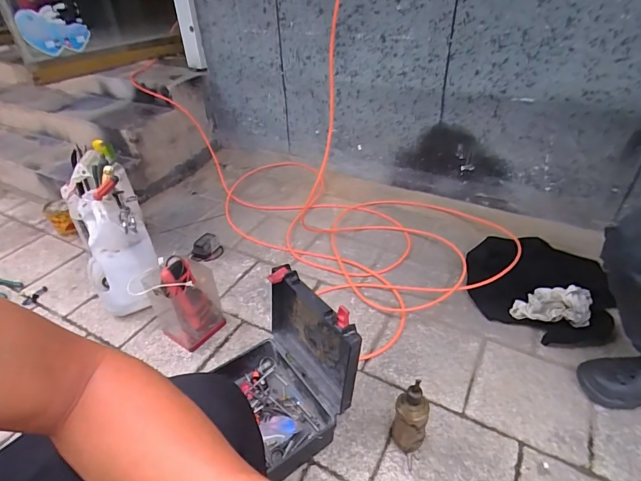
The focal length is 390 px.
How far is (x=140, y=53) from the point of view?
65.05 inches

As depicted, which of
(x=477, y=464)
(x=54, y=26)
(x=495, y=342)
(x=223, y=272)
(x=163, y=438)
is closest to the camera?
(x=163, y=438)

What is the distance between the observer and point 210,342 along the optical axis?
108.2 centimetres

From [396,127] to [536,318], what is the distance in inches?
33.88

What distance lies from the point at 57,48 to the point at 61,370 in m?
1.648

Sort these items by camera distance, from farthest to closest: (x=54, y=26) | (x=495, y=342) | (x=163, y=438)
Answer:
1. (x=54, y=26)
2. (x=495, y=342)
3. (x=163, y=438)

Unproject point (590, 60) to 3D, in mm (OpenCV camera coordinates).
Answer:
(775, -516, 1127)

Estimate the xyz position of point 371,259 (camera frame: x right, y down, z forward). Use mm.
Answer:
(172, 64, 1312)

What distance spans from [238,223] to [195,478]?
1.278m

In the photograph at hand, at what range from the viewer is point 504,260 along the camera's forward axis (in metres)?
1.146

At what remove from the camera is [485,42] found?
1210 millimetres

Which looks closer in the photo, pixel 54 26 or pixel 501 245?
pixel 501 245

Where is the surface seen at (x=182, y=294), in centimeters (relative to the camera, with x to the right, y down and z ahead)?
(-35.6, 14.1, 99.6)

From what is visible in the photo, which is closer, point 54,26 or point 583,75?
point 583,75

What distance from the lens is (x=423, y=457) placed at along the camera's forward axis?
807mm

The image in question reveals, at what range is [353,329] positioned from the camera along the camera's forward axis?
0.713 meters

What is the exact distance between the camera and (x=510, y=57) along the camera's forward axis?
1204 millimetres

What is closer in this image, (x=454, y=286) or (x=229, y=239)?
(x=454, y=286)

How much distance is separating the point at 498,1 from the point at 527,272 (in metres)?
0.791

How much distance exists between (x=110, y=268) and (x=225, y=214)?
22.54 inches

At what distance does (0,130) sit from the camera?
190.0cm

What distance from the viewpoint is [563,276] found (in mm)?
1086

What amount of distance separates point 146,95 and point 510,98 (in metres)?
1.455
